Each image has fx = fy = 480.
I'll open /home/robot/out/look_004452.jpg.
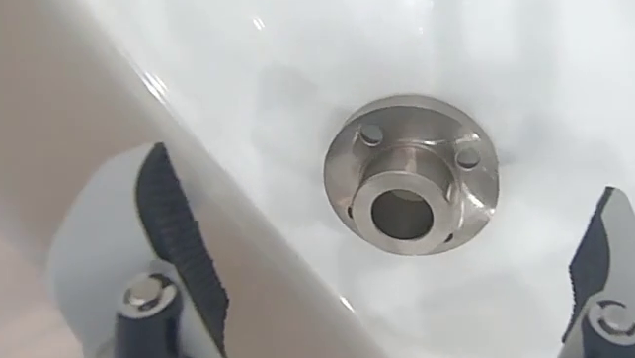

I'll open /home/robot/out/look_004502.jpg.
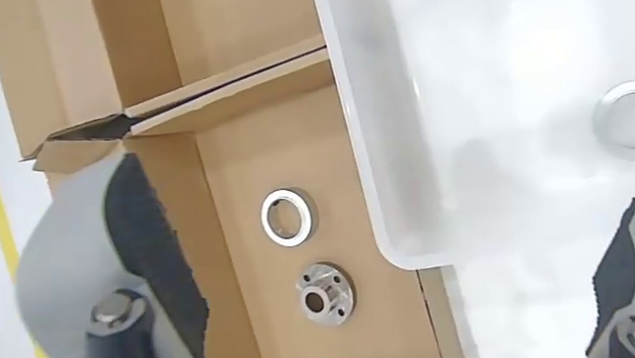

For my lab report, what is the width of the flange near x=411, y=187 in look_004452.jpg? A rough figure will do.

5 centimetres

